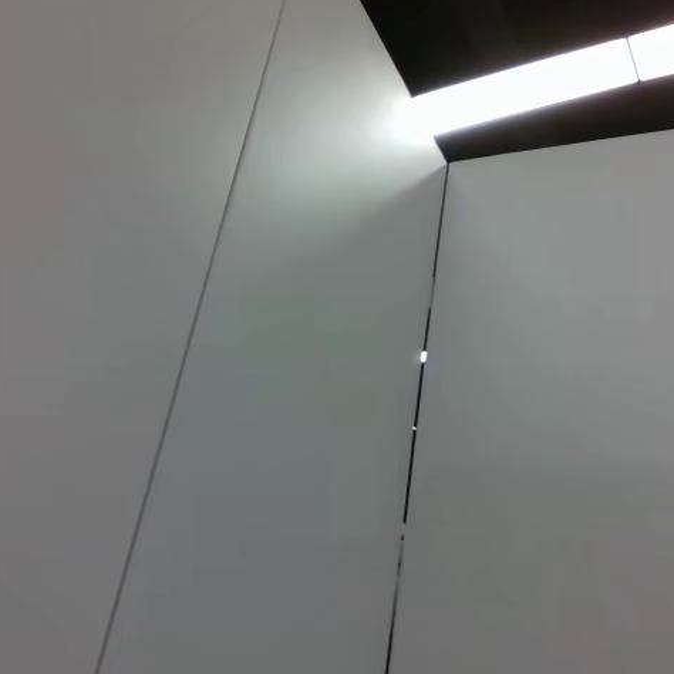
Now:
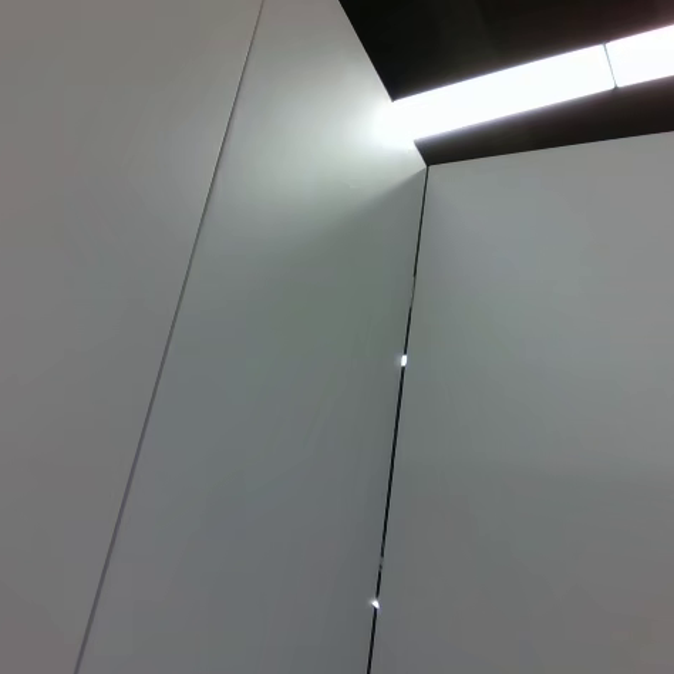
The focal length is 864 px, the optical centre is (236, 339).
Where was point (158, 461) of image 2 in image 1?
[177, 460]
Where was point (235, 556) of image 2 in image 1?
[254, 555]
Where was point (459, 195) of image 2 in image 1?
[480, 192]
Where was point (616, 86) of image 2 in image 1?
[639, 79]
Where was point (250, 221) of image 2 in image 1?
[269, 221]
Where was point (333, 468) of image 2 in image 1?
[352, 467]
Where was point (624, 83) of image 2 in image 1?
[648, 76]
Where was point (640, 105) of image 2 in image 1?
[664, 99]
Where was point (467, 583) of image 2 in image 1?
[486, 582]
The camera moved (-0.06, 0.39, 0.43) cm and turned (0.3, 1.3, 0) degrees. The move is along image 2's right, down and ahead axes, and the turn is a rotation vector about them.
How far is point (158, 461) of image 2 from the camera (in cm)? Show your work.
In image 1: (177, 460)
Lens distortion: small
Corrected for the turn = (177, 460) rotated by (-0.3, -1.3, 0) degrees = (157, 465)
Shift in y = 465 - 461 = 4 px, too small to triangulate
Depth by eye ~ 57.4 cm
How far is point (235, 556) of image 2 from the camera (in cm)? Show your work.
In image 1: (254, 555)
Lens distortion: small
Corrected for the turn = (254, 555) rotated by (-0.3, -1.3, 0) degrees = (234, 560)
Shift in y = 560 - 556 = 4 px, too small to triangulate
Depth by eye ~ 65.6 cm
